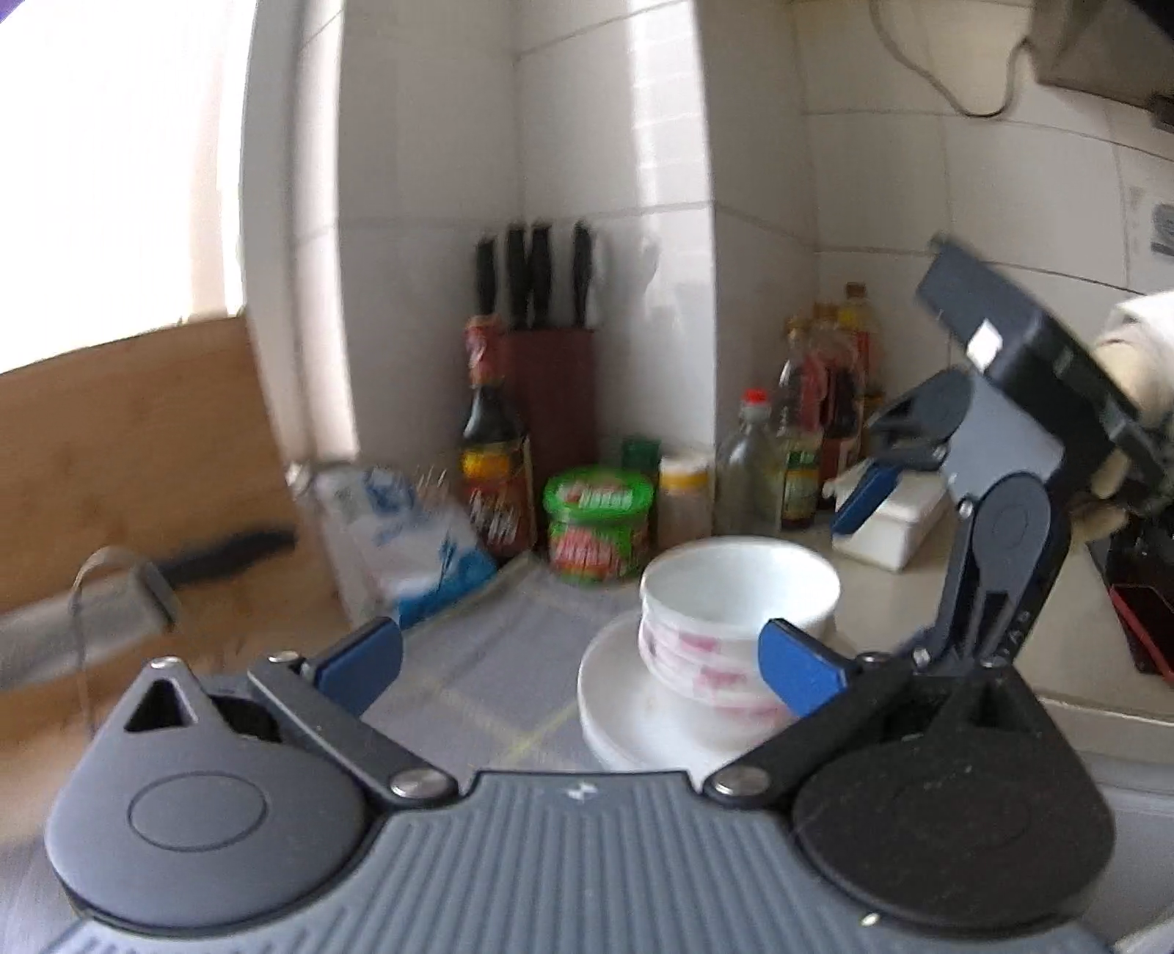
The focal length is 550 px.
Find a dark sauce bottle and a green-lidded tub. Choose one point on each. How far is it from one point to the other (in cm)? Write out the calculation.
Dark sauce bottle: at (492, 448), depth ≈ 49.4 cm
Green-lidded tub: at (599, 525), depth ≈ 47.8 cm
Difference in the image plane ≈ 11.8 cm
Depth difference = 49.4 - 47.8 = 1.6 cm
Total distance = √(difference in the image plane² + depth difference²) = √(11.8² + 1.6²) = 11.9 cm
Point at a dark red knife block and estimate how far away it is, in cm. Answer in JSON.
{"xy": [551, 390], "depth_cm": 54.8}
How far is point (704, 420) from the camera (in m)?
0.54
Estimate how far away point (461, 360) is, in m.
0.58
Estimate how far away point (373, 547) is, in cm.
43.8
